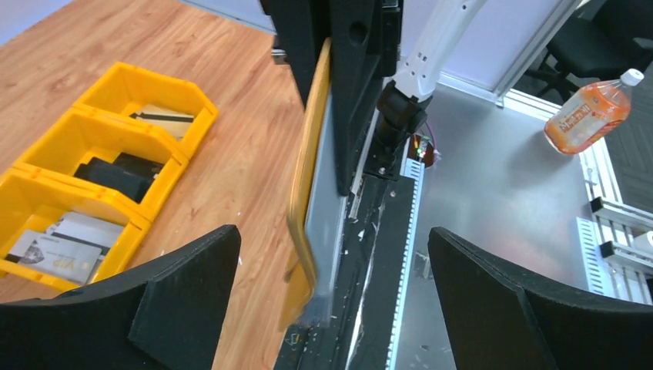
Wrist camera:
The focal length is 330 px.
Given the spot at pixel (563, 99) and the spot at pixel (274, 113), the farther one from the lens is the spot at pixel (563, 99).
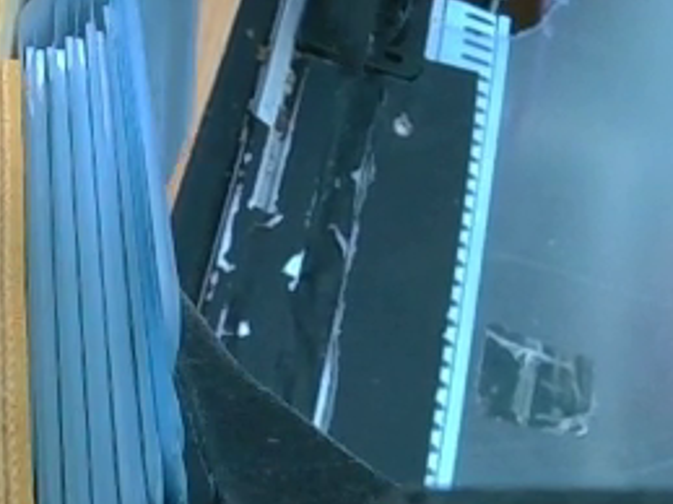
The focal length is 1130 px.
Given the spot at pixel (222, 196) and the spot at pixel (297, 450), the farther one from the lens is the spot at pixel (222, 196).
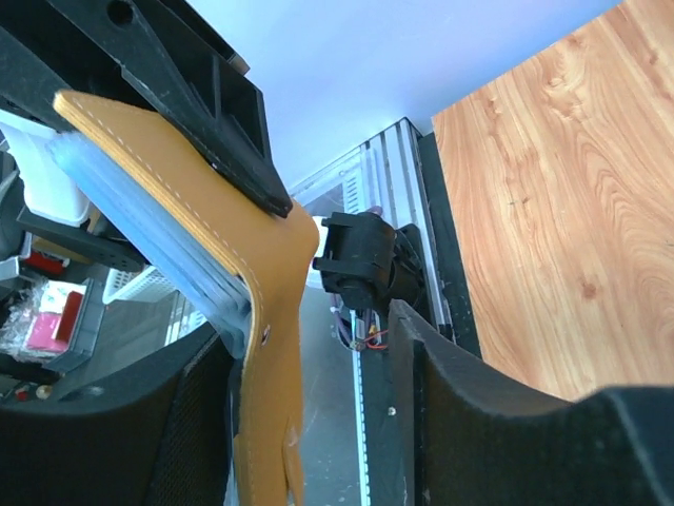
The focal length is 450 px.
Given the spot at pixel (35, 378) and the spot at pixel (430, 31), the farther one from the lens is the spot at pixel (35, 378).
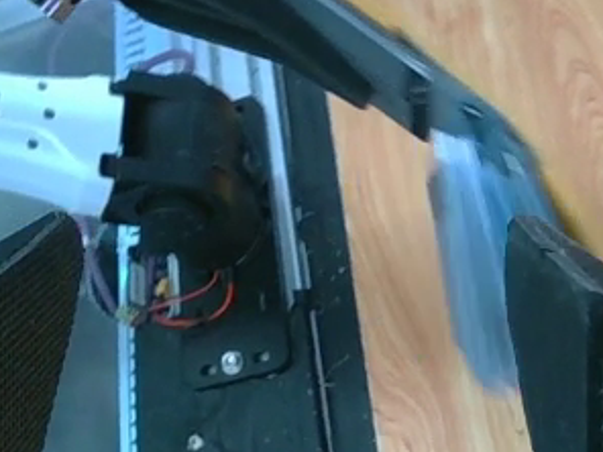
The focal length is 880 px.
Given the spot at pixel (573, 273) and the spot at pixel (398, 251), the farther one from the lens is the spot at pixel (398, 251).
